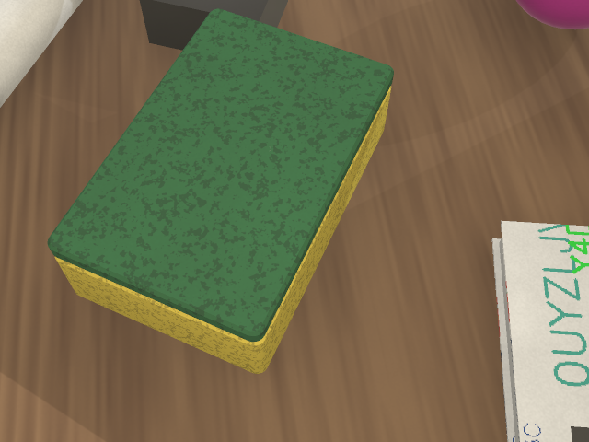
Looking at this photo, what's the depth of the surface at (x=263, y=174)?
Close to 21.7 cm.
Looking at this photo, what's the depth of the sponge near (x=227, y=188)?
Close to 21.4 cm.
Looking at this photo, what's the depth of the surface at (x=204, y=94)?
Close to 23.2 cm.
